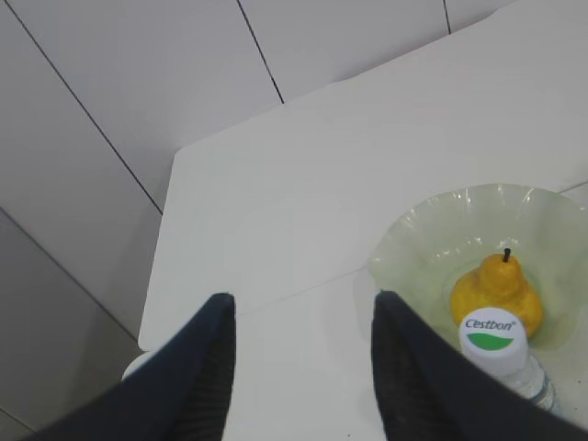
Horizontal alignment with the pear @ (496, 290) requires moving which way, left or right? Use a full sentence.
The lateral correction needed for the pear @ (496, 290) is to the right.
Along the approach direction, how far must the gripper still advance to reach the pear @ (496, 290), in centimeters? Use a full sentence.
The along-axis distance from the fingertips to the pear @ (496, 290) works out to 23.0 cm.
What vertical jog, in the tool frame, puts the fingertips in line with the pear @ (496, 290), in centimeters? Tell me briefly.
The gripper should go 13.0 cm down.
